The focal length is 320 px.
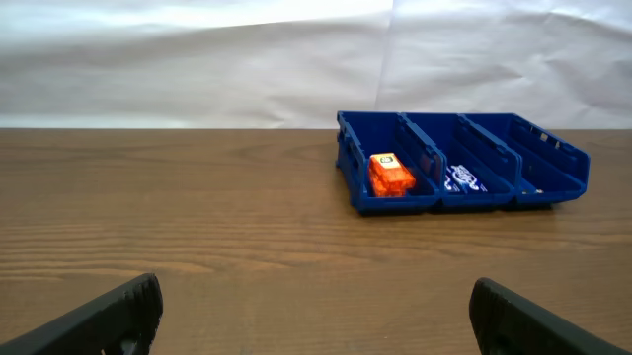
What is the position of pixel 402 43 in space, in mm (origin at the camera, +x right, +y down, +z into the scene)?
(162, -234, 552)

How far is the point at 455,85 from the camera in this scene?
23.84 inches

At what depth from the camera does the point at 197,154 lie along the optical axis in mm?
516

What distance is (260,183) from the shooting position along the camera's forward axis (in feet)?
1.483

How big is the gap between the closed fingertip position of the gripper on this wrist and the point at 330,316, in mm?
199

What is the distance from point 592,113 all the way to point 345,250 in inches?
27.19

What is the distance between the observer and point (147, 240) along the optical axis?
1.133ft

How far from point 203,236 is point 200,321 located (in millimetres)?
109

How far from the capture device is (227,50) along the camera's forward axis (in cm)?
53.4

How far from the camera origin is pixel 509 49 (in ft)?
1.901

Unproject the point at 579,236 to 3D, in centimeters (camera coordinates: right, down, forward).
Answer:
(32.9, 7.0, 38.6)

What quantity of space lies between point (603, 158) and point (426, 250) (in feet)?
1.596

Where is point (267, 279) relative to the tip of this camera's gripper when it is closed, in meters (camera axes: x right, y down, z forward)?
(-0.041, 0.062, 0.211)

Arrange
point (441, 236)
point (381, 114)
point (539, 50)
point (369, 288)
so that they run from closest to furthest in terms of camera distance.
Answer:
point (369, 288), point (441, 236), point (381, 114), point (539, 50)

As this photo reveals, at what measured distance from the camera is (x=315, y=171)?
0.490 metres

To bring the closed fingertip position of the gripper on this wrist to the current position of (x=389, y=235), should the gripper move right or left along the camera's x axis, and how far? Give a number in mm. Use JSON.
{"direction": "right", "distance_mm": 93}

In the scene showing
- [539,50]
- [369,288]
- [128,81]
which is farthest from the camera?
[539,50]

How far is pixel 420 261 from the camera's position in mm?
337

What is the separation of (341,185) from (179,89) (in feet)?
1.105

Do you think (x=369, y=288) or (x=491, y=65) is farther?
(x=491, y=65)

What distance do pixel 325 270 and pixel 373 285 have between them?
4.9 cm

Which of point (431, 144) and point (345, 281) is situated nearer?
point (345, 281)

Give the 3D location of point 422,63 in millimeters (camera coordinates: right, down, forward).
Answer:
(204, -207, 575)

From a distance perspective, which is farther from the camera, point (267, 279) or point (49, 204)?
point (49, 204)

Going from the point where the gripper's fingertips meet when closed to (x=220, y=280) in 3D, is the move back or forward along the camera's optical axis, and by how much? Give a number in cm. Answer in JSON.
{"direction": "forward", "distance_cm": 20.7}

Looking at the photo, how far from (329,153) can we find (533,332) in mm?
482

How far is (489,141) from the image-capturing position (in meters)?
0.424
